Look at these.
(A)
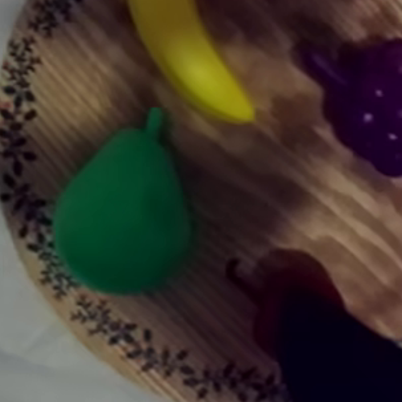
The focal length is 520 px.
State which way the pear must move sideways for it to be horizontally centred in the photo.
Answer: right
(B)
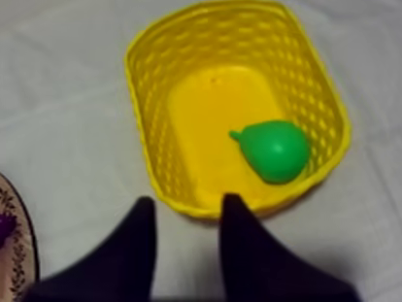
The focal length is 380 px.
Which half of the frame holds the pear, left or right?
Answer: right
